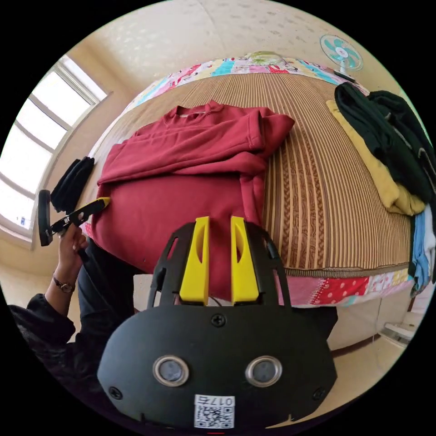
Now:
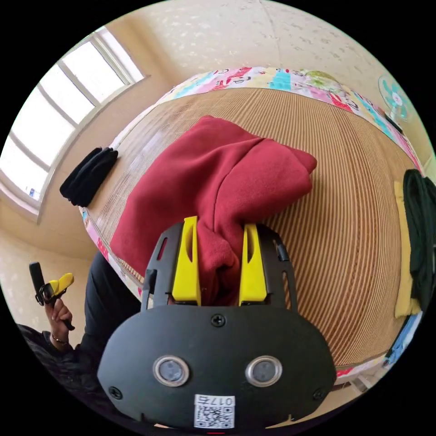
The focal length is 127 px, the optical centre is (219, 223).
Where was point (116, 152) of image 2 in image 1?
[92, 159]
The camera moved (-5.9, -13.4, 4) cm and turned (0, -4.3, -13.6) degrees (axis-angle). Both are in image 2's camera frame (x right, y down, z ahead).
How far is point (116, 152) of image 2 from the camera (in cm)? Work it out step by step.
In image 1: (92, 159)
Lens distortion: too large to triangulate
Depth ~ 37.8 cm
